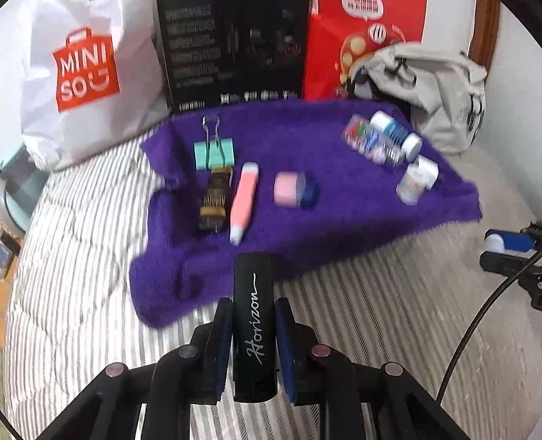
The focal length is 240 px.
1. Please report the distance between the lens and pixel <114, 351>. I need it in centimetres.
13.2
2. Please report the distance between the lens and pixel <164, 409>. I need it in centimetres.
4.4
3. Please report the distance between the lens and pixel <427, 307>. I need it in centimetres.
16.6
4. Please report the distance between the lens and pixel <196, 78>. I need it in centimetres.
30.1
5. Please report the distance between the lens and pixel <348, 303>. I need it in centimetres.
16.9
